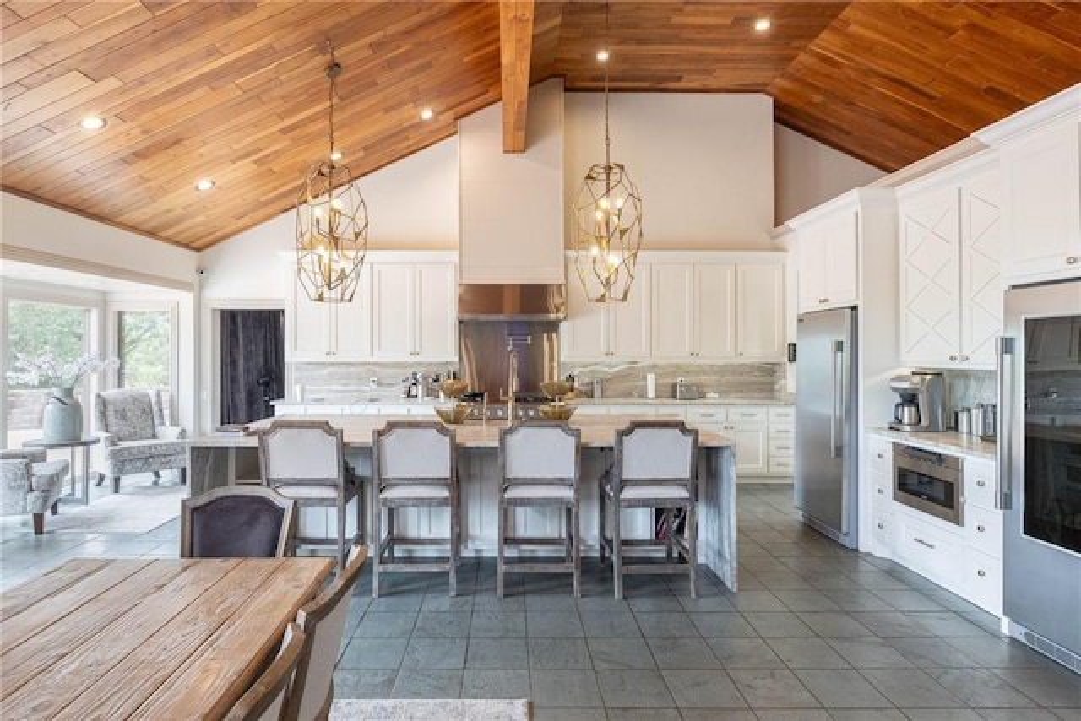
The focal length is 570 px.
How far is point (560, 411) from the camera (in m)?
3.863
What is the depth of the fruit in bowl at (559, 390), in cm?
392.8
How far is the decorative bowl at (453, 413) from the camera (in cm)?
387.7
